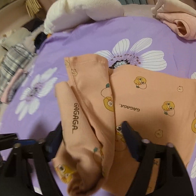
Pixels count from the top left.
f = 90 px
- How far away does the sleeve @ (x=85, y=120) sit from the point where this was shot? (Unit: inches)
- ~4.3 inches
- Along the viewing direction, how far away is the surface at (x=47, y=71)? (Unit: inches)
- ~13.8 inches
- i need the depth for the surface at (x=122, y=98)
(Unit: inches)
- ~6.2 inches
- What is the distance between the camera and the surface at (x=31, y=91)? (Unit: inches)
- ~12.9 inches
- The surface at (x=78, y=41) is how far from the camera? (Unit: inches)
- ~13.8 inches
